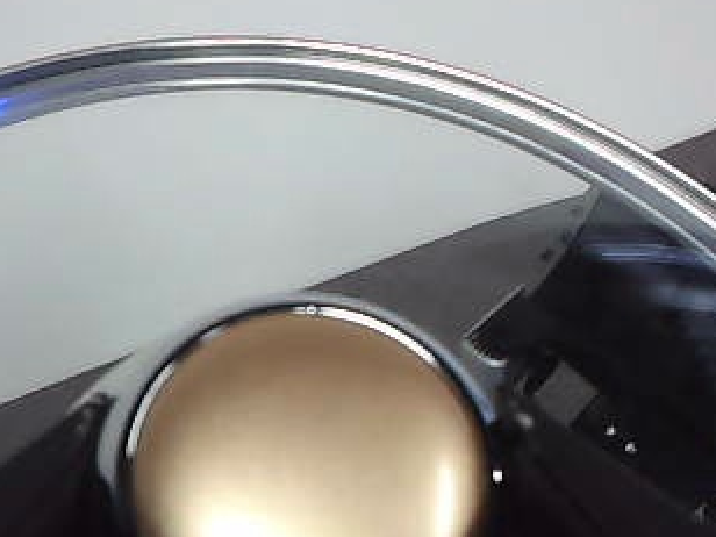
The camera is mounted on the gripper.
In the depth comparison of the spot at (582, 96) and the spot at (249, 68), the closer one is the spot at (249, 68).
A string stretched from the spot at (70, 468) to the spot at (222, 282) would measure 908 millimeters.
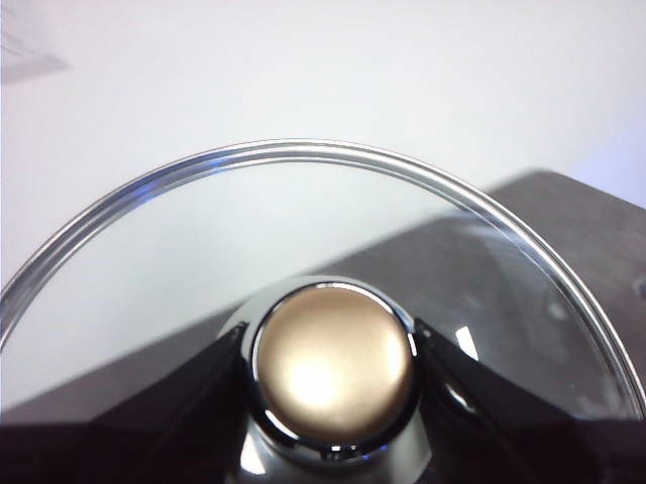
In the depth comparison of the spot at (22, 140) and the spot at (333, 29), the closer one is the spot at (22, 140).
A string stretched from the spot at (69, 23) to the spot at (333, 29) would measure 377 millimeters.
